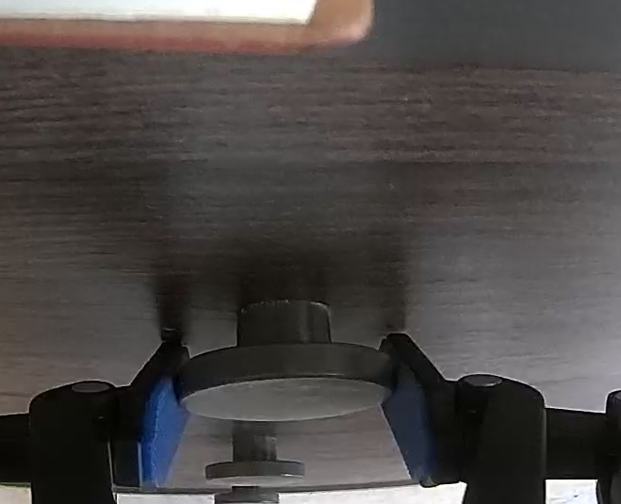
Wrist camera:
Q1. Give a pixel on a round grey knob, and its distance along the optical axis in millimeters. Answer "unknown" if you can't see it.
A1. x=287, y=388, 124 millimetres

Q2. What's the distance between pixel x=7, y=298 and pixel x=492, y=42?
A2. About 104 millimetres

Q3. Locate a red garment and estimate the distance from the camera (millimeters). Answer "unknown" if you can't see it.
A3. unknown

Q4. what depth is pixel x=516, y=28 at
A4. About 65 millimetres

